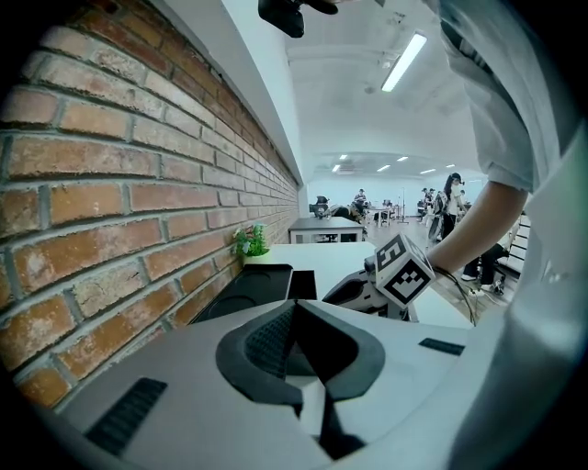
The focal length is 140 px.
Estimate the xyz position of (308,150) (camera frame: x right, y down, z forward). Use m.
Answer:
(0.304, -1.871, 2.910)

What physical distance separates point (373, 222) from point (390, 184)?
1.685 m

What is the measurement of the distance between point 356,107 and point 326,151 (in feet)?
4.044

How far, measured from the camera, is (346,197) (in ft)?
15.742

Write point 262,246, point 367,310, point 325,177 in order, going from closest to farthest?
point 367,310
point 262,246
point 325,177

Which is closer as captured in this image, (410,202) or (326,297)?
(326,297)

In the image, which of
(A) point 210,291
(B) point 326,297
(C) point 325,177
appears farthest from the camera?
(C) point 325,177

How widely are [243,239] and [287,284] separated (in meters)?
0.236

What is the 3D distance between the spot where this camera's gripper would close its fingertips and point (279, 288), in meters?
0.184

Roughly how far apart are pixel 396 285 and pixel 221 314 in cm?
27.3

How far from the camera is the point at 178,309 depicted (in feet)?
0.693

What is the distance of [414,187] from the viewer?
4.656 metres

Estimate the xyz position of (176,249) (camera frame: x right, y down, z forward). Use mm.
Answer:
(-237, 35, 230)

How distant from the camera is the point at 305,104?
2372 mm

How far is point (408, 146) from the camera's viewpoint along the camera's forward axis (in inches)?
101.07

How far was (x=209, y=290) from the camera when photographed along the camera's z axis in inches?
12.28

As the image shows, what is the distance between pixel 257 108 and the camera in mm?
490

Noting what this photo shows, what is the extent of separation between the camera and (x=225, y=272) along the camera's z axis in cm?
39.2

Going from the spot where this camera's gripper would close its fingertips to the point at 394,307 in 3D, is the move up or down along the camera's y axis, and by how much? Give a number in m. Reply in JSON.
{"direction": "down", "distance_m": 0.062}

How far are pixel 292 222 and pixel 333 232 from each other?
2.264 feet

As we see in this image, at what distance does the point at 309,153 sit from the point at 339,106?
1.292 m

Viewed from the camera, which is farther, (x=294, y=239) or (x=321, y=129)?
(x=321, y=129)

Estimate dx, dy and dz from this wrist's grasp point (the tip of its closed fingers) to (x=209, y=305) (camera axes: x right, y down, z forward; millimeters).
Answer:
(-165, 83, 107)

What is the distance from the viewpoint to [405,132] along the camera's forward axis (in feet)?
7.874

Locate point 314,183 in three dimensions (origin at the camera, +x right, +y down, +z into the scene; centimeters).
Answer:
(69.4, -171.4, 471.9)

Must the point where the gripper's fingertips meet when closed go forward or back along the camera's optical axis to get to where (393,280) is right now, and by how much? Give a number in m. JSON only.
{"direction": "forward", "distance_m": 0.048}

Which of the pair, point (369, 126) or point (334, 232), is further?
point (369, 126)
